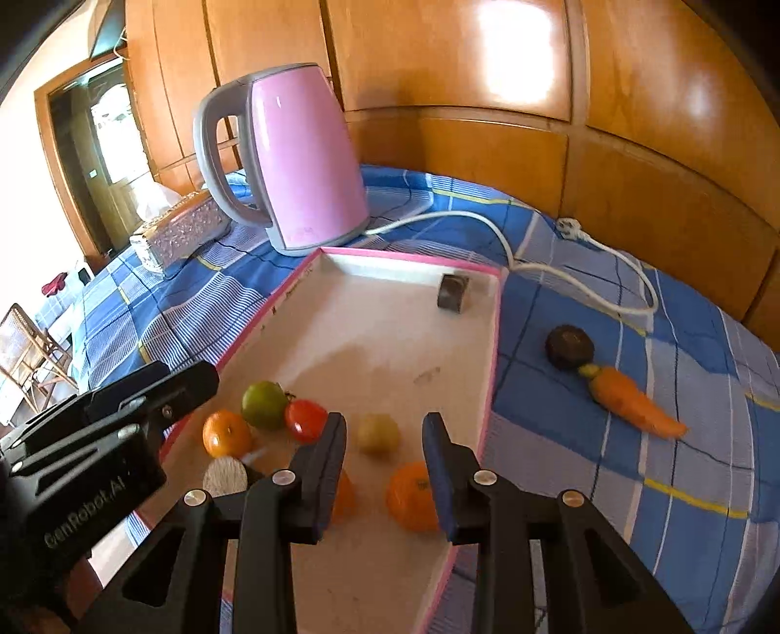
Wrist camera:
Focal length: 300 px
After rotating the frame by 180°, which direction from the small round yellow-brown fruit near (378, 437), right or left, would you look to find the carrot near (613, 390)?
Left
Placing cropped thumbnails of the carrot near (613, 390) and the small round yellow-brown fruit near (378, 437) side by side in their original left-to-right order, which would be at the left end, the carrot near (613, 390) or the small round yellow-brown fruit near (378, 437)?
The small round yellow-brown fruit
